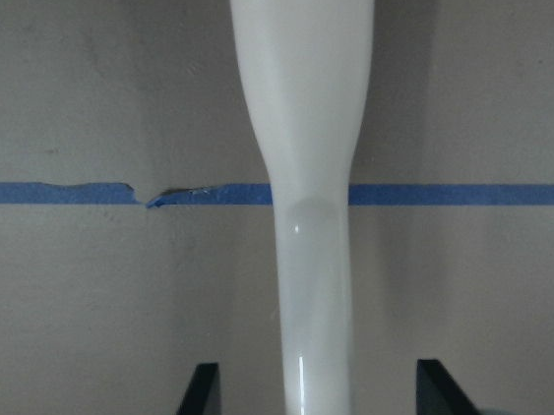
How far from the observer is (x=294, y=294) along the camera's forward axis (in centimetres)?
14.0

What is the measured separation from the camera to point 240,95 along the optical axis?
180 mm

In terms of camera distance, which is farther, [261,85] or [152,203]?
[152,203]

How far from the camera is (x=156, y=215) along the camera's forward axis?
201 mm

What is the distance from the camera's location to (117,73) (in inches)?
6.92

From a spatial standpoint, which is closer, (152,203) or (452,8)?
(452,8)

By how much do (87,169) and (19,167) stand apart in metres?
0.028

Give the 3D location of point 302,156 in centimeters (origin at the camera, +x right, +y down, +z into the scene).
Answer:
(0.7, -1.5, 13.3)

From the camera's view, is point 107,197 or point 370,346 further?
point 370,346

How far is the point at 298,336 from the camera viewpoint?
0.141 m

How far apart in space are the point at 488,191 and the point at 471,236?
22mm

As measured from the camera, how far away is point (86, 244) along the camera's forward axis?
0.206 meters

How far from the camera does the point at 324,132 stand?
0.427ft

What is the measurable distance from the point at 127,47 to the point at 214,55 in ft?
0.106

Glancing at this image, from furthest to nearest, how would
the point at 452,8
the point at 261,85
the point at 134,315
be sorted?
1. the point at 134,315
2. the point at 452,8
3. the point at 261,85

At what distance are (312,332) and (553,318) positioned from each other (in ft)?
0.508

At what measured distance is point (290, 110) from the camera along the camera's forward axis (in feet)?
0.421

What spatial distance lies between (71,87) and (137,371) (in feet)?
0.476

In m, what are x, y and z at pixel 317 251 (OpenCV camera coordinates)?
(0.012, 0.013, 0.137)

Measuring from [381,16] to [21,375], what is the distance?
0.244 meters

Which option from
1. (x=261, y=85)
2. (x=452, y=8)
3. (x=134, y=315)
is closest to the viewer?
(x=261, y=85)

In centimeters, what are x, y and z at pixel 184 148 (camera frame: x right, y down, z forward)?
(-3.8, -2.4, 18.8)

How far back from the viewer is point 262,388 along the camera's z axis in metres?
0.243
